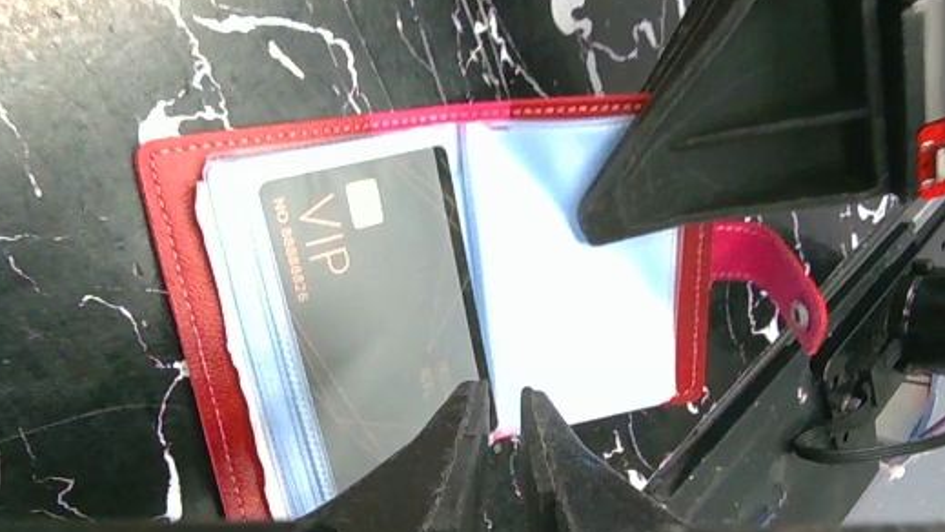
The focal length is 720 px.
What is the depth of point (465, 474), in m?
0.095
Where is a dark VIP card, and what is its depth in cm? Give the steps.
Pixel: (368, 237)
Endpoints: (298, 338), (471, 295)
Size in the image = sqrt((471 - 298)^2 + (338 - 295)^2) = 178 px
Real size: about 5.2 cm
Depth = focal length * real size / size in the image = 720 * 5.2 / 178 = 21.0 cm
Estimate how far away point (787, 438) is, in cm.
36.4
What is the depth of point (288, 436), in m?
0.184
